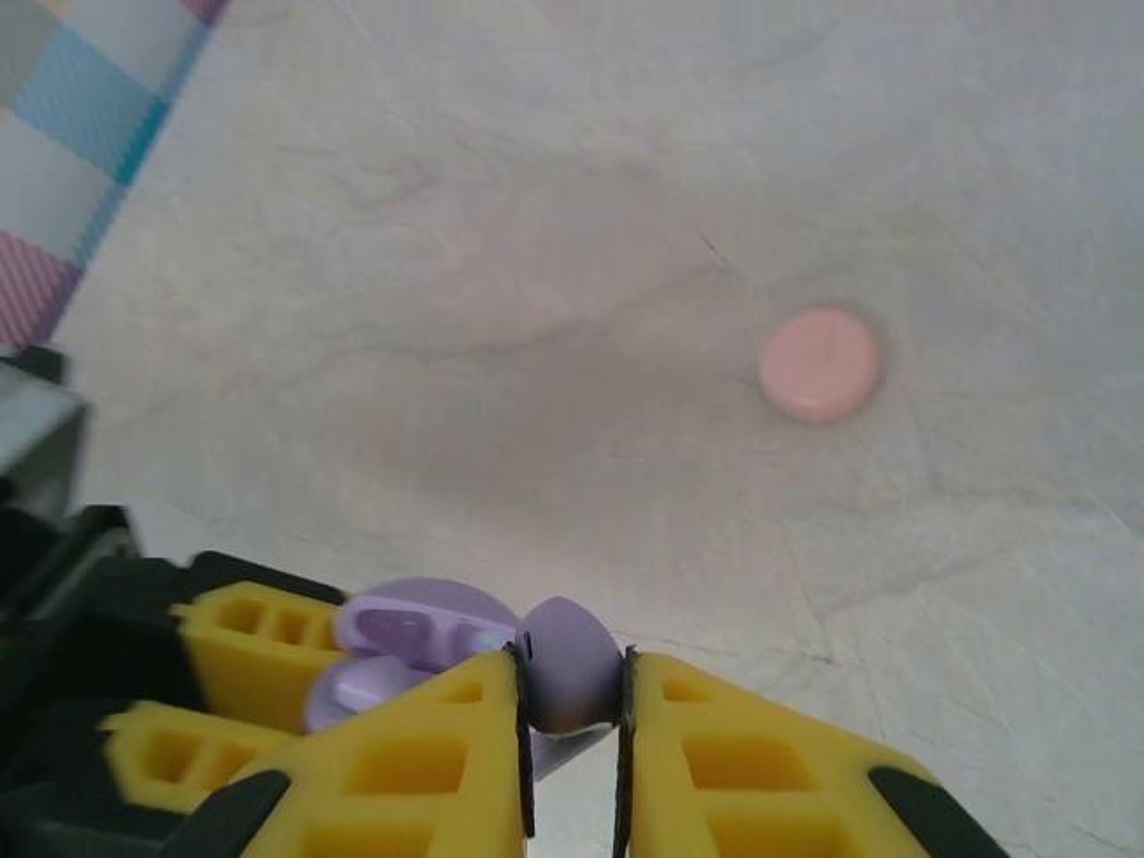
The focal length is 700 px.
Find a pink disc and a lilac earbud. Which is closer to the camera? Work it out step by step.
Pink disc: pixel (823, 363), depth ~ 29.1 cm
Lilac earbud: pixel (569, 647), depth ~ 8.6 cm
Depths: 8.6 < 29.1
Answer: lilac earbud
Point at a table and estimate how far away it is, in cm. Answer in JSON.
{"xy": [537, 270], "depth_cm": 39.0}
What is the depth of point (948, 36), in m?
0.333
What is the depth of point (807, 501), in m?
0.296
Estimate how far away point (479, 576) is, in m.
0.347
